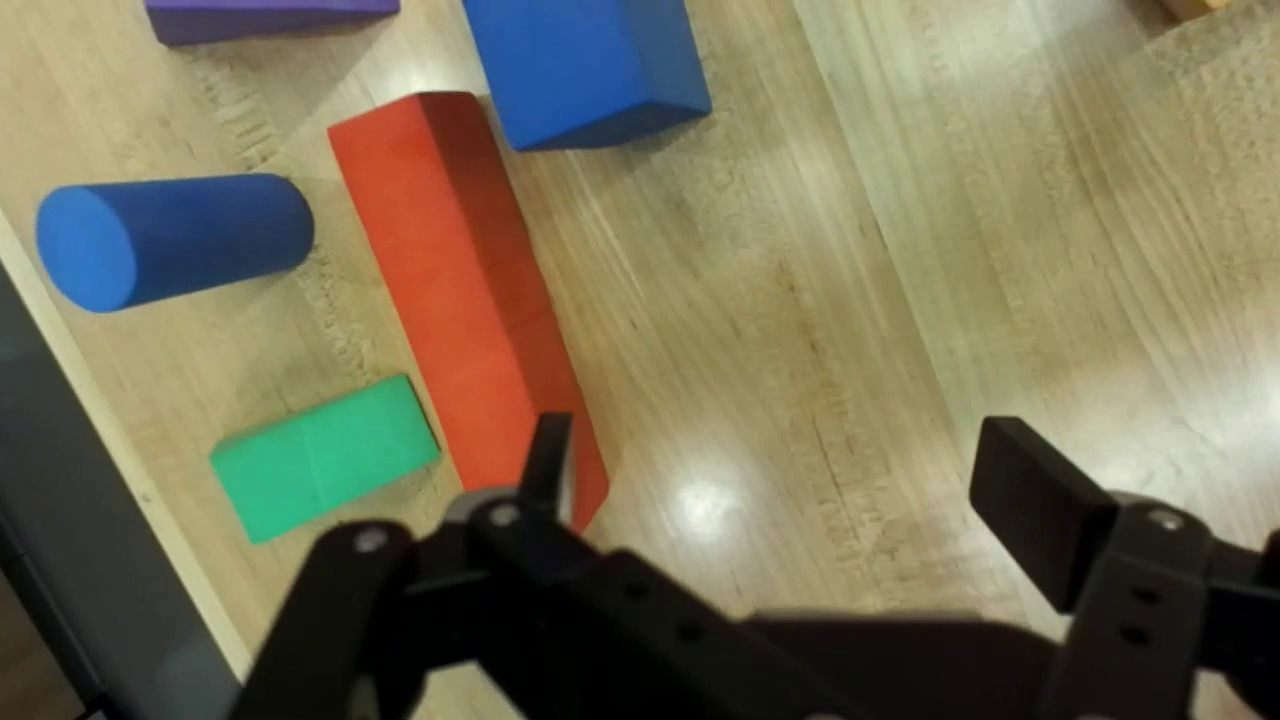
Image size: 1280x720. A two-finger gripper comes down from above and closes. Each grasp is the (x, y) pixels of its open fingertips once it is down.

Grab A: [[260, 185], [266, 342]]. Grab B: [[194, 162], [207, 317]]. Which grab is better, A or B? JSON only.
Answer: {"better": "B", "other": "misses"}

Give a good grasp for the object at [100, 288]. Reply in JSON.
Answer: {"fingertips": [[141, 146], [195, 325]]}

